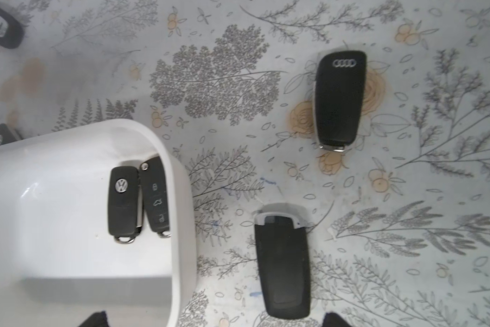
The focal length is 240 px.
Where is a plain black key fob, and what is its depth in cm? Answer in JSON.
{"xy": [281, 261], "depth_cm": 18.0}
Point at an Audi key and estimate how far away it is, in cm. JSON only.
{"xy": [338, 100], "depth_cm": 17.6}
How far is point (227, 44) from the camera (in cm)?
22.6
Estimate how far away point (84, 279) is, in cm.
24.9
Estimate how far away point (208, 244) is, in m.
0.216
